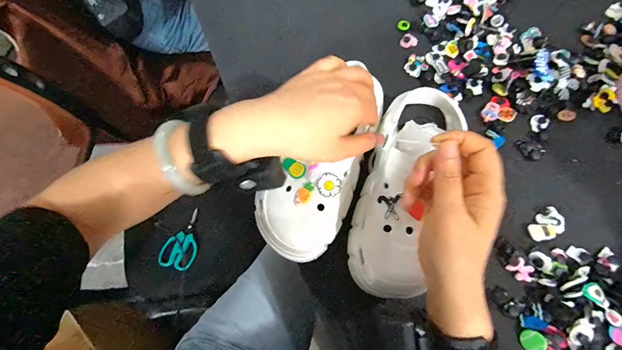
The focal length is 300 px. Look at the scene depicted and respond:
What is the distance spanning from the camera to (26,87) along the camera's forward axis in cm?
62.2

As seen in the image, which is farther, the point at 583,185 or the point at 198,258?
the point at 198,258

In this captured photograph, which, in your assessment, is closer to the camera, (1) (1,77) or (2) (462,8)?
(2) (462,8)

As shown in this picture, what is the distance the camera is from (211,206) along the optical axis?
2.528 ft

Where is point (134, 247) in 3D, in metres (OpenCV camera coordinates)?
(-0.421, 0.173, 0.728)

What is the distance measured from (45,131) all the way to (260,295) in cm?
64.7

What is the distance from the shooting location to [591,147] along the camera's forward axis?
42.7cm

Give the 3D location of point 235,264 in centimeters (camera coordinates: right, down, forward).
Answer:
(-18.5, 22.0, 74.9)

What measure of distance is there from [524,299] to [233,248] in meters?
0.597

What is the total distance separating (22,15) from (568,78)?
101.4 centimetres

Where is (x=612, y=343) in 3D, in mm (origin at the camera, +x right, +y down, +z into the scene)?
(335, 187, 339)

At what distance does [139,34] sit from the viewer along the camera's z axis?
82.5cm

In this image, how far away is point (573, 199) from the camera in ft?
1.329

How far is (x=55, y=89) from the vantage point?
2.218 feet

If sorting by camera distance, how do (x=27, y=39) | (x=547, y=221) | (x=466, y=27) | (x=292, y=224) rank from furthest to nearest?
(x=27, y=39) → (x=466, y=27) → (x=547, y=221) → (x=292, y=224)

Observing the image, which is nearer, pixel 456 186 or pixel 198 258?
pixel 456 186

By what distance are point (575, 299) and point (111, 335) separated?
0.805 m

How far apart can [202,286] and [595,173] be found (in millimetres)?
766

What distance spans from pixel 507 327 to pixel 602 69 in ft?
1.346

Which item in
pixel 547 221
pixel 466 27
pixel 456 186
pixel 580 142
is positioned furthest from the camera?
pixel 466 27

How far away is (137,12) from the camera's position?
782mm

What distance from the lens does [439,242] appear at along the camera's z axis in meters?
0.228

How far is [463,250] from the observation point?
21.8 centimetres
